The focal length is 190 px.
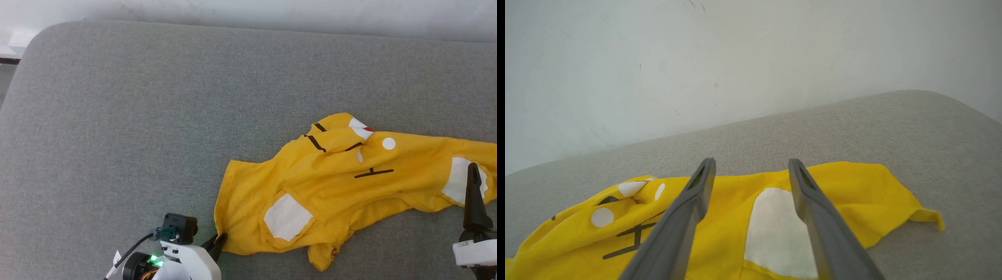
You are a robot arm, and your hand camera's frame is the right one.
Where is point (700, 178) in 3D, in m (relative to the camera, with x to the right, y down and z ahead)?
(-0.025, 0.019, 0.092)

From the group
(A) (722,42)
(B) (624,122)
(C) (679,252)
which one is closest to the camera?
(C) (679,252)

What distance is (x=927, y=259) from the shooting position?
136 millimetres

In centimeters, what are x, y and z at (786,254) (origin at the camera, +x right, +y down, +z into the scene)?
(2.7, 8.5, 14.1)

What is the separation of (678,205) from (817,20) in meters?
0.42

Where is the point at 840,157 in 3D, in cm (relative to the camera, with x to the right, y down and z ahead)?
(10.9, 2.2, 23.5)

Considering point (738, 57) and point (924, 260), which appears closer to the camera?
point (924, 260)

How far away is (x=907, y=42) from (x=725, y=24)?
1.251 ft

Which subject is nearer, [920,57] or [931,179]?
[931,179]

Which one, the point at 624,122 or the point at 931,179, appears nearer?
the point at 931,179

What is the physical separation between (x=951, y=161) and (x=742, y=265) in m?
0.24

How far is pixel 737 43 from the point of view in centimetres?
39.8

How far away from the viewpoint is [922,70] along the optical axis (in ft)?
1.39

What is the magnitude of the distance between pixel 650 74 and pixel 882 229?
495 millimetres

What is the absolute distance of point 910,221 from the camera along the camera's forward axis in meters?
0.16

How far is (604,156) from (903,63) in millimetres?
671

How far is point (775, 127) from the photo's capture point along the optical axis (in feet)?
1.06

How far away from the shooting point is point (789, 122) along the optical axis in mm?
329

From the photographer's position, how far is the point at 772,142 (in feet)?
0.95

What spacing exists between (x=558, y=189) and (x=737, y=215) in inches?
13.80

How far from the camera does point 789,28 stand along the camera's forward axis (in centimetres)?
38.1

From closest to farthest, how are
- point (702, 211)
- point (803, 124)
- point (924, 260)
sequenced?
point (702, 211)
point (924, 260)
point (803, 124)

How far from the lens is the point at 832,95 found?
1.535 ft
